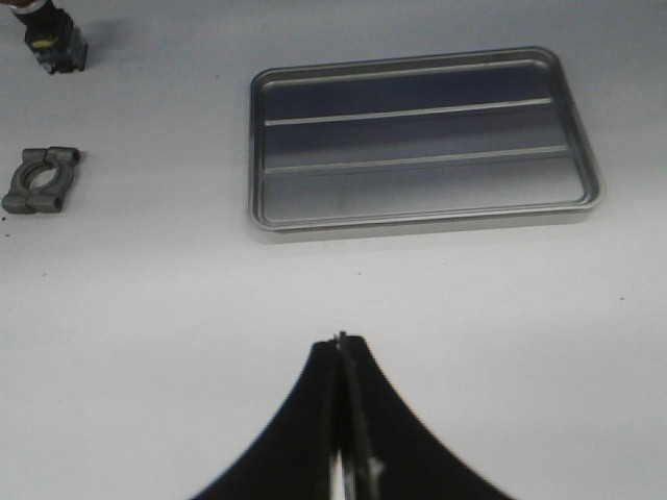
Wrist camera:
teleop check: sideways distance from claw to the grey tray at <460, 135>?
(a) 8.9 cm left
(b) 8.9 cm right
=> (b)
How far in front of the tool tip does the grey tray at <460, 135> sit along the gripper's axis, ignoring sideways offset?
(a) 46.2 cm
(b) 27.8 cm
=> (b)
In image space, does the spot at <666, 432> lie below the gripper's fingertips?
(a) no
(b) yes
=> (b)
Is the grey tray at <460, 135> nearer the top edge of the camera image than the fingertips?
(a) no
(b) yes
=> (b)
